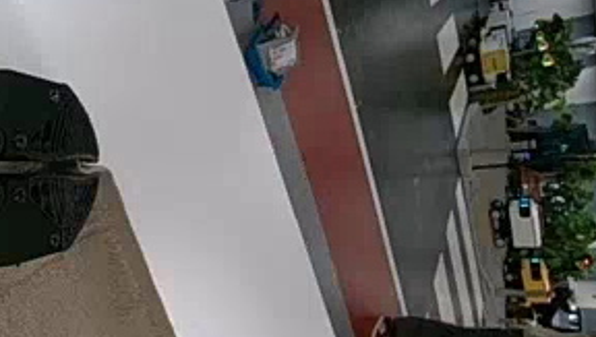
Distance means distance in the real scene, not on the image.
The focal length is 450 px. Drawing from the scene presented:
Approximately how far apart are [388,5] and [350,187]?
6.800 feet

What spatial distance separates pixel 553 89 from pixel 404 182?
5.494 m

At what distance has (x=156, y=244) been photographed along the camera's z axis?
31.2 centimetres

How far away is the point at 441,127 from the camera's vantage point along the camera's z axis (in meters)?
5.674

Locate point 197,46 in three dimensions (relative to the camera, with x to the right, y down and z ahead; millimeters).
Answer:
(-85, -103, 372)

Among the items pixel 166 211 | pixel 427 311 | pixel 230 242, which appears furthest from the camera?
pixel 427 311

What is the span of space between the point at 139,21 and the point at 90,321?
0.209 meters

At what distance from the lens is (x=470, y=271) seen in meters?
6.215

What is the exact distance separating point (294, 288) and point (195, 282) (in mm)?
159

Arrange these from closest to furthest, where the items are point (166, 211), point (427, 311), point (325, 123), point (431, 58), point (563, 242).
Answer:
point (166, 211) < point (325, 123) < point (427, 311) < point (431, 58) < point (563, 242)

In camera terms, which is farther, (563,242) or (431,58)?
(563,242)

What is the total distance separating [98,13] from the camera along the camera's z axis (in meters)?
0.285

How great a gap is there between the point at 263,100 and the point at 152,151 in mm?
1756

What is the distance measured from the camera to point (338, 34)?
2960 millimetres

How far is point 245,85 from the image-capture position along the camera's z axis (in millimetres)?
429

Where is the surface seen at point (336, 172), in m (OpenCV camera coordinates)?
(0.218, 0.024, 2.710)

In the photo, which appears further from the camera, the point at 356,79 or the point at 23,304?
the point at 356,79

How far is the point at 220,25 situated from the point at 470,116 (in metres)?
7.555

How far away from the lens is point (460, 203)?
6.184 meters

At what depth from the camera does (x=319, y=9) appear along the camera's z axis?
2750 millimetres

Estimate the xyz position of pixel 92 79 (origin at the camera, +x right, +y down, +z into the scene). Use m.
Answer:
(-0.133, -0.058, 0.276)

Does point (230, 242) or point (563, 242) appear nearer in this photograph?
point (230, 242)

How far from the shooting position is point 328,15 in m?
2.853
